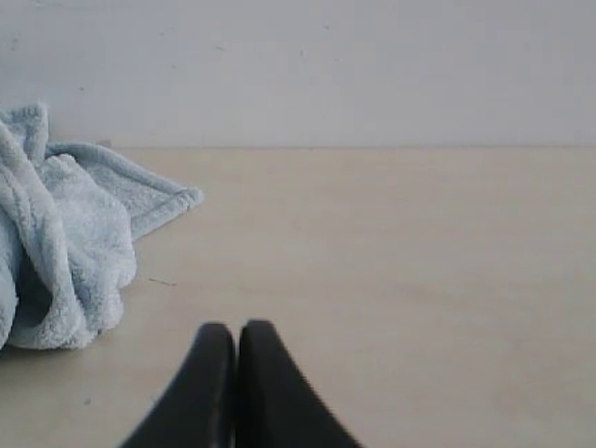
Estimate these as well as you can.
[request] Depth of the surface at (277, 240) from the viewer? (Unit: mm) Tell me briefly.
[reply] The z-distance from the camera to the surface at (277, 240) is 536 mm.
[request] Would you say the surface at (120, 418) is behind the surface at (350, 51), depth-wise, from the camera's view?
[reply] No
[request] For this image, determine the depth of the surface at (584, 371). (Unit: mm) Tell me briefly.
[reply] Measured from the camera, the surface at (584, 371) is 420 mm away.
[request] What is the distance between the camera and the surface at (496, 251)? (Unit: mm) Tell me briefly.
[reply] The range from the camera to the surface at (496, 251) is 529 mm.
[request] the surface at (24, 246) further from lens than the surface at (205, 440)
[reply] Yes
